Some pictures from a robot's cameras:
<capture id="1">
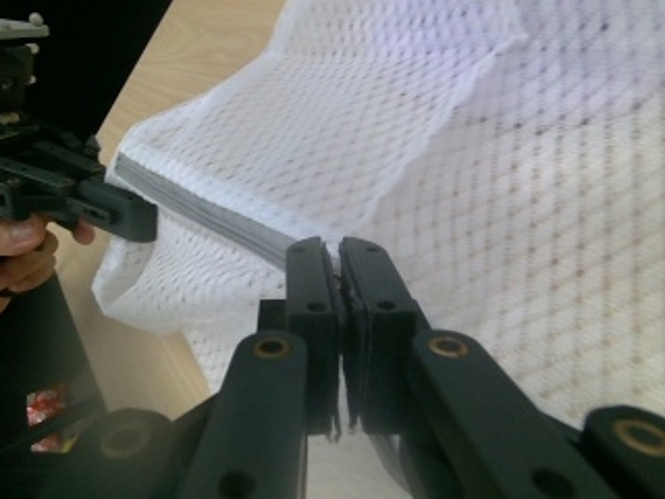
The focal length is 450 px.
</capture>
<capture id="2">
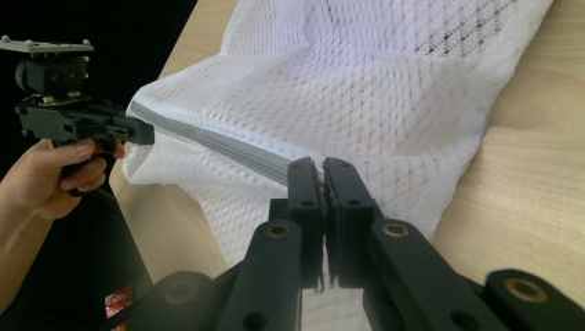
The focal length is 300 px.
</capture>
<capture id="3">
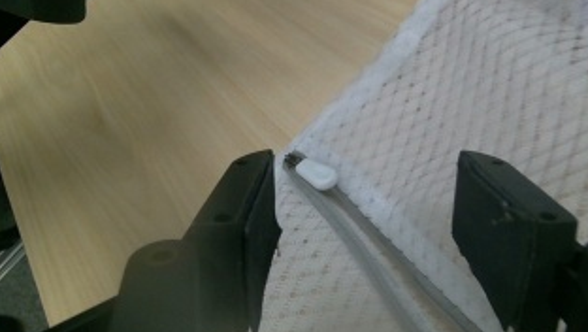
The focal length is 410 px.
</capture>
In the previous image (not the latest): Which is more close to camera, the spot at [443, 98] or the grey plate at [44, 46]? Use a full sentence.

In the depth comparison of the spot at [443, 98] and the grey plate at [44, 46], the closer one is the spot at [443, 98].

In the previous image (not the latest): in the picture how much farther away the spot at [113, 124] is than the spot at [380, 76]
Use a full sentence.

Relative to the camera, the spot at [113, 124] is deeper than the spot at [380, 76] by 6.3 centimeters.

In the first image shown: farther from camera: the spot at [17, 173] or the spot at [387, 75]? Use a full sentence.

Of the pair the spot at [17, 173] and the spot at [387, 75], the one farther out is the spot at [387, 75].

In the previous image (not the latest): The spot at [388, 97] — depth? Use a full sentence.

Measured from the camera, the spot at [388, 97] is 16.6 centimeters away.

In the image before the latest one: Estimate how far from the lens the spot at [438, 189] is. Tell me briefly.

The depth of the spot at [438, 189] is 12.5 centimeters.

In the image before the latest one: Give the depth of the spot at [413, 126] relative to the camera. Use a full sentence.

The estimated depth of the spot at [413, 126] from the camera is 15.4 centimeters.

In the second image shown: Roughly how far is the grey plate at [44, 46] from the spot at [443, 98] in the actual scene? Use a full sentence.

The estimated distance from the spot at [443, 98] to the grey plate at [44, 46] is 30.6 centimeters.

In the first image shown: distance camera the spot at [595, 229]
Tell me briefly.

The depth of the spot at [595, 229] is 14.2 centimeters.

